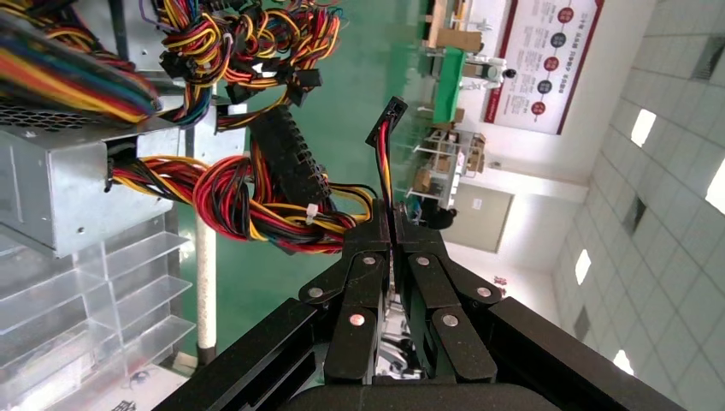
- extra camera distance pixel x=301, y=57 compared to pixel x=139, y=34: 72 millimeters.
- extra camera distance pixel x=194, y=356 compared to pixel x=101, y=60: 366 millimeters.
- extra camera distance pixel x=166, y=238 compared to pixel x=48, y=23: 296 millimeters.
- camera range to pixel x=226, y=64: 265 millimeters.
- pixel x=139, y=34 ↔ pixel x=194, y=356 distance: 520 millimeters.
